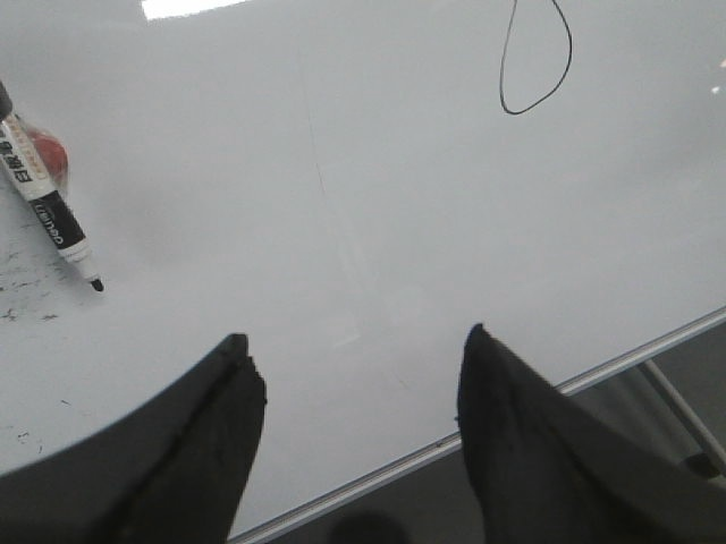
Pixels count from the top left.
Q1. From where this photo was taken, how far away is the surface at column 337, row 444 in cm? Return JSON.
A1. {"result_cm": 42.8}

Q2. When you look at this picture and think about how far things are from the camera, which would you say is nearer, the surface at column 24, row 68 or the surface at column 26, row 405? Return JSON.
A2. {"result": "surface at column 24, row 68"}

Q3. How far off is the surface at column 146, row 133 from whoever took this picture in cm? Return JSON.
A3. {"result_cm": 30.3}

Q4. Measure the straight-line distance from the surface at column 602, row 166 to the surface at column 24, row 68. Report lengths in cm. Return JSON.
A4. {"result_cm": 38.2}

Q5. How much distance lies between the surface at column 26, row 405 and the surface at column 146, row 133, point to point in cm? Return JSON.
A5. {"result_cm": 17.6}

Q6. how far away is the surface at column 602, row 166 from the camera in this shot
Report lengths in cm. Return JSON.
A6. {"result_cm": 42.9}

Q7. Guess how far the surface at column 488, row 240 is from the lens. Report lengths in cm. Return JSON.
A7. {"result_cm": 41.6}

